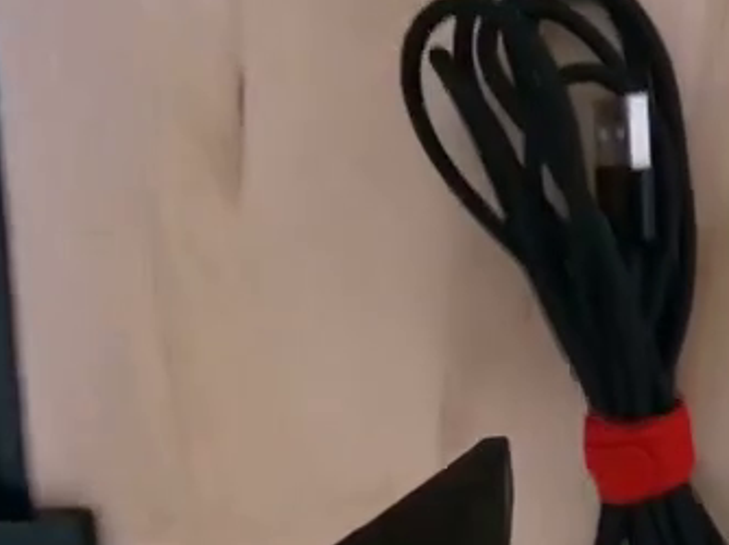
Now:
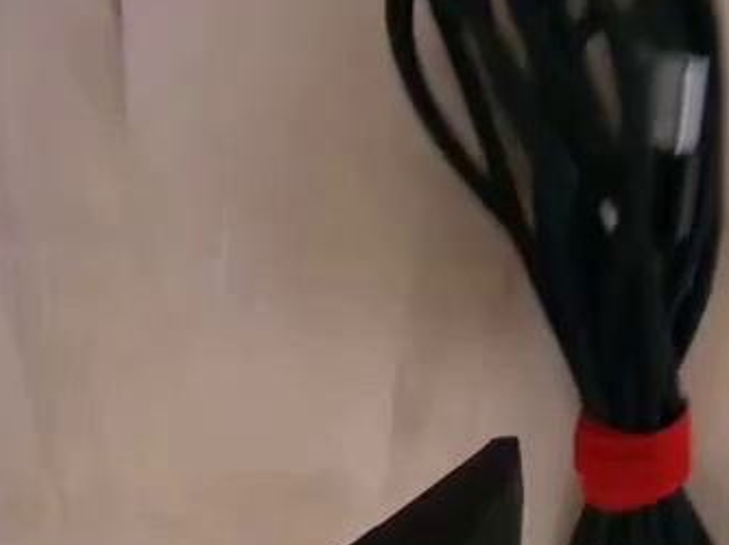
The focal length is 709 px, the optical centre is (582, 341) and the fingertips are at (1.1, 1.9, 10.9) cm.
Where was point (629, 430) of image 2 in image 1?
[621, 420]
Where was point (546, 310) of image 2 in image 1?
[550, 322]
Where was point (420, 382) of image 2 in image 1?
[460, 399]
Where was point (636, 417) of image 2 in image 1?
[627, 407]
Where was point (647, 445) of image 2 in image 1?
[640, 436]
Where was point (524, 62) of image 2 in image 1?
[507, 122]
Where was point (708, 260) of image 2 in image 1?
[687, 266]
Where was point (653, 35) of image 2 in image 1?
[604, 84]
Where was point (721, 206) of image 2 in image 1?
[691, 218]
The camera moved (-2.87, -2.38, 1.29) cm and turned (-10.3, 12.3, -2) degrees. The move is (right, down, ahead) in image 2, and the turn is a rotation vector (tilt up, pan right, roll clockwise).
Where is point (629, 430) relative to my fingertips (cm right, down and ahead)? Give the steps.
In image 1: (621, 420)
Lens distortion: small
With the camera's turn undone = (621, 420) rotated by (10.3, -12.3, 2) degrees = (467, 290)
Shift in x = 467 - 629 = -162 px
Pixels from centre = 467 - 582 = -115 px
Depth = (focal length × move right - pixels from centre × move ahead) / shift = (709 × (-2.87) - (-115) × 1.29) / (-162) = (-2034.83 - (-148.35)) / (-162) = -1886.48 / (-162) = 11.6 cm
Right of the camera = (x - centre x) × depth / focal length = (629 - 582) × 11.6 / 709 = 0.8 cm
Down from the camera = (y - centre y) × depth / focal length = (430 - 341) × 11.6 / 709 = 1.5 cm
From the fingertips = (right, down, depth) - fingertips = (0.8, 1.5, 11.6) - (1.1, 1.9, 10.9) = (-0.3, -0.4, 0.7) cm
Between the fingers? maybe
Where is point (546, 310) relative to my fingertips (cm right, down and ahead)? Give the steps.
In image 1: (550, 322)
Lens distortion: small
With the camera's turn undone = (550, 322) rotated by (10.3, -12.3, 2) degrees = (394, 185)
Shift in x = 394 - 546 = -152 px
Pixels from centre = 394 - 582 = -188 px
Depth = (focal length × move right - pixels from centre × move ahead) / shift = (709 × (-2.87) - (-188) × 1.29) / (-152) = (-2034.83 - (-242.52)) / (-152) = -1792.31 / (-152) = 11.8 cm
Right of the camera = (x - centre x) × depth / focal length = (546 - 582) × 11.8 / 709 = -0.6 cm
Down from the camera = (y - centre y) × depth / focal length = (310 - 341) × 11.8 / 709 = -0.5 cm
From the fingertips = (right, down, depth) - fingertips = (-0.6, -0.5, 11.8) - (1.1, 1.9, 10.9) = (-1.7, -2.4, 0.9) cm
Between the fingers? no
